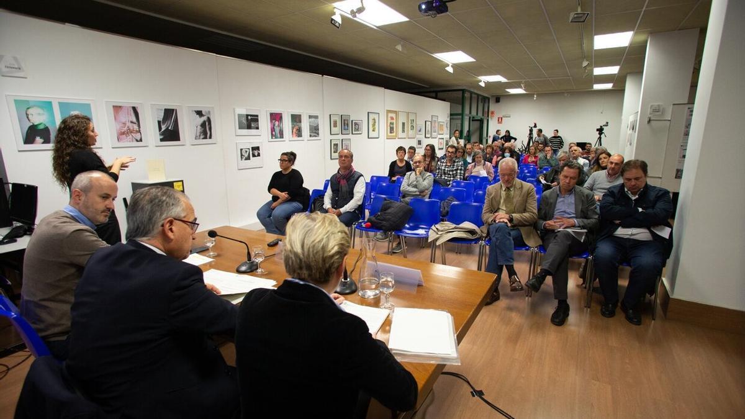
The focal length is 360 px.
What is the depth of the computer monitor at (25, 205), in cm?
316.8
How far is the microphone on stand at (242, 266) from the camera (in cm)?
202.9
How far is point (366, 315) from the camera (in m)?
1.498
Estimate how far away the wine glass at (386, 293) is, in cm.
163.9
